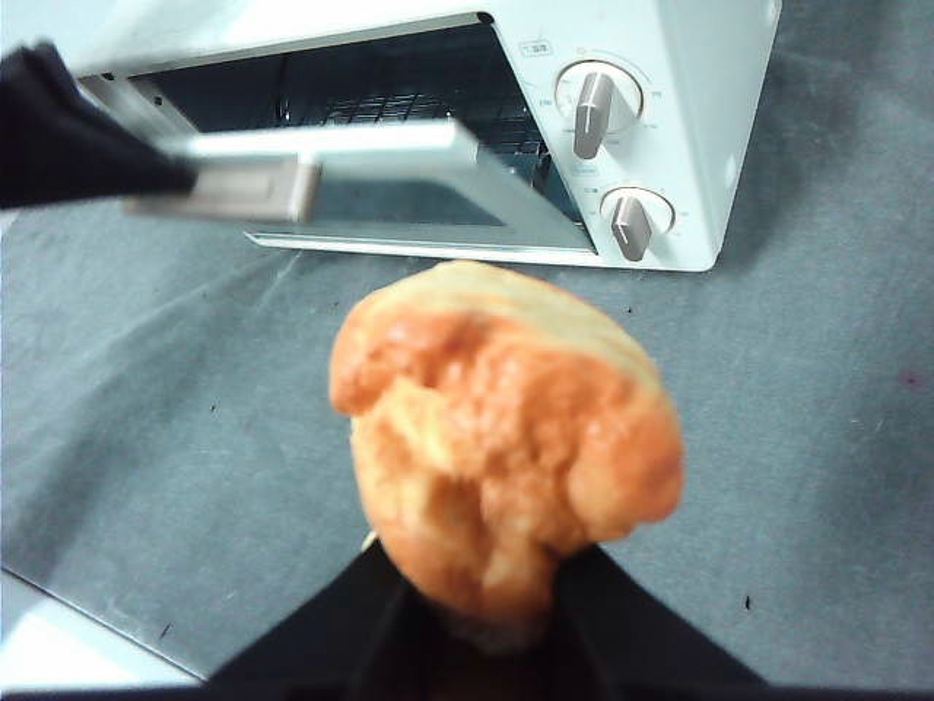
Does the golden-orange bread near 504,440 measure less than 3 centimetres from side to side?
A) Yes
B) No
B) No
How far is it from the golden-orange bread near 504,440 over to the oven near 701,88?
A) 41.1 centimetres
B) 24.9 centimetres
B) 24.9 centimetres
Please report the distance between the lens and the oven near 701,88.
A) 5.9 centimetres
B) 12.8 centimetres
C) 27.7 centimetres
C) 27.7 centimetres
